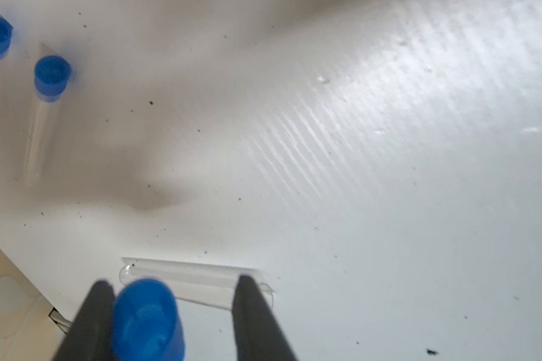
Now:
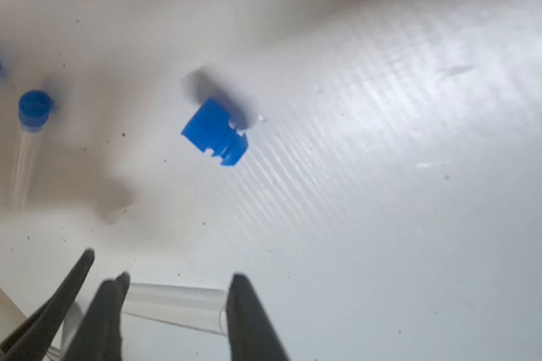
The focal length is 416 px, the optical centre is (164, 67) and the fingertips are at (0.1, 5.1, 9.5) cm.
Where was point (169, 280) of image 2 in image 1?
[194, 258]
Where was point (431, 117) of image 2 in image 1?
out of view
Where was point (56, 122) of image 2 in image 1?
[75, 90]
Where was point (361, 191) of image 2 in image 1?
[441, 162]
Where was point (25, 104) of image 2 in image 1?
[40, 71]
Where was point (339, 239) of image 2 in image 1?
[404, 216]
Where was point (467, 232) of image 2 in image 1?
out of view
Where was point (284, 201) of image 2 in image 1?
[339, 173]
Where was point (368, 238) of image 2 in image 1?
[441, 216]
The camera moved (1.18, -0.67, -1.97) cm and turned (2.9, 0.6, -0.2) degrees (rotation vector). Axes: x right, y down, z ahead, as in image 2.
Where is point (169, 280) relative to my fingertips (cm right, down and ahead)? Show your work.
In image 1: (194, 258)
Lens distortion: small
Corrected for the turn = (194, 258) rotated by (-2.9, -0.6, 0.2) degrees = (190, 284)
Shift in x = 190 - 169 = 21 px
Pixels from centre = 190 - 164 = 26 px
Depth = (focal length * move right - pixels from centre * move ahead) / shift = (416 * 1.18 - 26 * (-1.97)) / 21 = (490.88 - (-51.22)) / 21 = 542.1 / 21 = 25.8 cm
Right of the camera ~ 0.3 cm
Down from the camera ~ 12.4 cm
Offset = (right, down, depth) - fingertips = (0.3, 12.4, 25.8) - (0.1, 5.1, 9.5) = (0.2, 7.3, 16.3) cm
Between the fingers? no
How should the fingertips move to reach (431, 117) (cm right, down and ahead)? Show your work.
In image 1: out of view, so can't triangulate
Estimated depth ~ 10.9 cm
Right of the camera = (x - centre x) * depth / focal length = (431 - 164) * 10.9 / 416 = 7.0 cm
Down from the camera = (y - centre y) * depth / focal length = (117 - 67) * 10.9 / 416 = 1.3 cm
Offset = (right, down, depth) - fingertips = (7.0, 1.3, 10.9) - (0.1, 5.1, 9.5) = (6.9, -3.8, 1.4) cm
Between the fingers? no
